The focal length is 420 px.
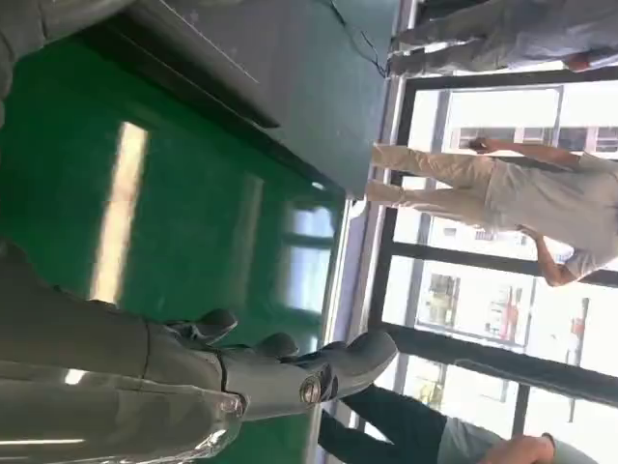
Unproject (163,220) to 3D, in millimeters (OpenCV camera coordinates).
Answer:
(-150, -12, 423)

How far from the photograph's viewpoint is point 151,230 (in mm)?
411

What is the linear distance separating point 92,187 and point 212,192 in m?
0.153

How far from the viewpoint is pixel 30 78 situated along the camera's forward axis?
0.298 m

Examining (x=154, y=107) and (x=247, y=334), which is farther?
(x=247, y=334)

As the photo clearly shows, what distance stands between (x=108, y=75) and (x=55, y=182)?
10.5cm

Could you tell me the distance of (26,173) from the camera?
0.302 meters

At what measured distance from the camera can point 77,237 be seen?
342 millimetres

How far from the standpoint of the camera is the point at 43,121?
1.016ft

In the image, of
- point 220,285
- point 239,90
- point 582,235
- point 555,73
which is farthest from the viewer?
point 555,73

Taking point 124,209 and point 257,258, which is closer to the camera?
point 124,209

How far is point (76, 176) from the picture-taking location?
337mm

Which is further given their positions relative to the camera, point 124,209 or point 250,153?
point 250,153

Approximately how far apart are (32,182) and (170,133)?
5.77 inches

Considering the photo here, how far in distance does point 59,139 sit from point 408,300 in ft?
9.782

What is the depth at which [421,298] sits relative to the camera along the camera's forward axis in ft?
10.025

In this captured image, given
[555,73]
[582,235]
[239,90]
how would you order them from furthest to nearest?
[555,73], [582,235], [239,90]

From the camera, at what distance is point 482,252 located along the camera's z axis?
9.538 ft

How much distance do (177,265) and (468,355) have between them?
2702mm

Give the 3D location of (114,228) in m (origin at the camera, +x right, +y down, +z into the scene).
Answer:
(-0.179, -0.003, 0.374)

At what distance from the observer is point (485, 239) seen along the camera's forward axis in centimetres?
291.8

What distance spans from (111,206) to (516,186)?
1.974m

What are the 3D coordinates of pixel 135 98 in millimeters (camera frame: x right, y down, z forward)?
(-161, -125, 378)
